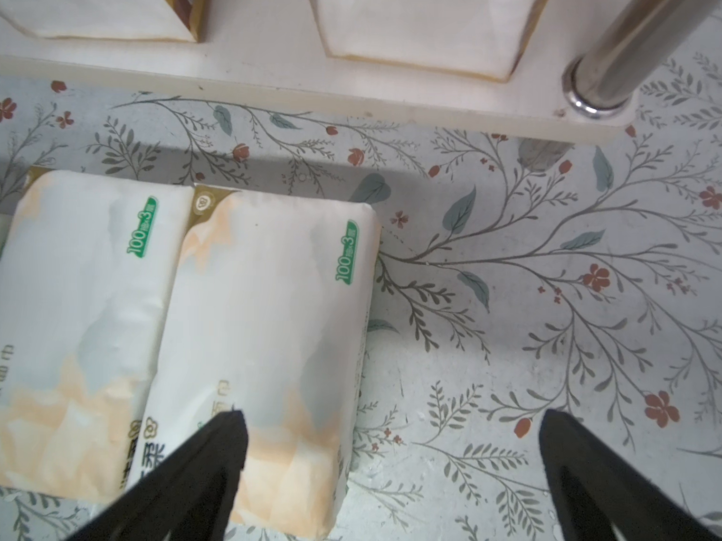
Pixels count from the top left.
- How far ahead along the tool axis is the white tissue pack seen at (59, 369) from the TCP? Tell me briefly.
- About 3.9cm.
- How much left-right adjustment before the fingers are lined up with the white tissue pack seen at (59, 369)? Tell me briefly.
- Something like 14.6cm left.
